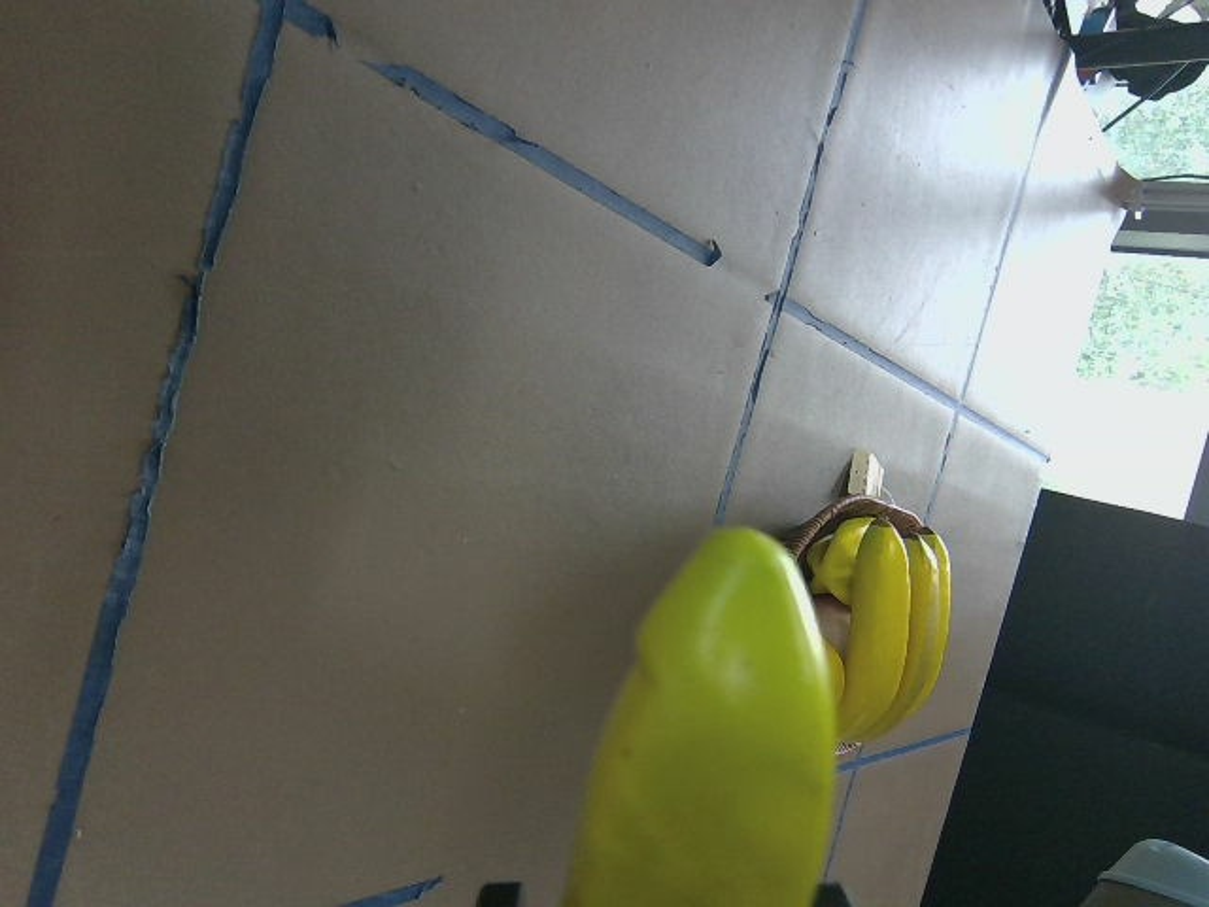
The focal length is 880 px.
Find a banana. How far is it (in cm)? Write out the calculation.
Position in the image: (879, 603)
Endpoints: (868, 730), (887, 521)
Span in pixels = √((887 - 868)² + (730 - 521)²) = 210 px
True span ≈ 16.0 cm
Distance from the camera = focal length · true span / span in pixels = 880 · 16.0 / 210 = 67.0 cm
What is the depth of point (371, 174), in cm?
36.9
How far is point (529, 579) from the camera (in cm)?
49.8
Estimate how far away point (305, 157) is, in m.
0.347
